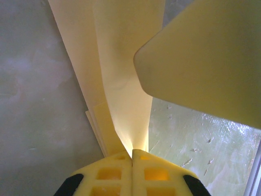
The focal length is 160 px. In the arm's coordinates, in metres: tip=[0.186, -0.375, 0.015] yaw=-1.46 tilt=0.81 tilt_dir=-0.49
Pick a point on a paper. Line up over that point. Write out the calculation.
Paper: pixel (122, 61)
Where the gripper would land: (132, 148)
Gap right in the image ≈ -0.008 m
Gap up in the image ≈ 0.051 m
Image right, in the arm's axes = (cos(yaw), sin(yaw)) = (cos(-1.46), sin(-1.46)) = (0.111, -0.994)
Image up, in the arm's axes = (-sin(yaw), cos(yaw)) = (0.994, 0.111)
Move = gap right × image right + gap up × image up = -0.008 × (0.111, -0.994) + 0.051 × (0.994, 0.111) = (0.050, 0.014) m
New position = tip + move = (0.186, -0.375) + (0.050, 0.014) = (0.236, -0.361) m
Distance to move = √(0.050² + 0.014²) = 0.052 m
Lined up already (within 0.02 m)? 0.052 ≥ 0.02, so no
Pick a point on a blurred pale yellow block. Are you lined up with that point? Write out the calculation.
Blurred pale yellow block: pixel (204, 61)
Where the gripper would land: (132, 148)
Gap right in the image ≈ -0.019 m (as if seen from straight overhead; perspective puts the point's pixel right of the landing spot)
Gap up in the image ≈ 0.030 m
Image right, in the arm's axes = (cos(yaw), sin(yaw)) = (cos(-1.46), sin(-1.46)) = (0.111, -0.994)
Image up, in the arm's axes = (-sin(yaw), cos(yaw)) = (0.994, 0.111)
Move = gap right × image right + gap up × image up = -0.019 × (0.111, -0.994) + 0.030 × (0.994, 0.111) = (0.028, 0.022) m
New position = tip + move = (0.186, -0.375) + (0.028, 0.022) = (0.214, -0.353) m
Distance to move = √(0.028² + 0.022²) = 0.036 m
Lined up (within 0.02 m)? 0.036 ≥ 0.02, so no
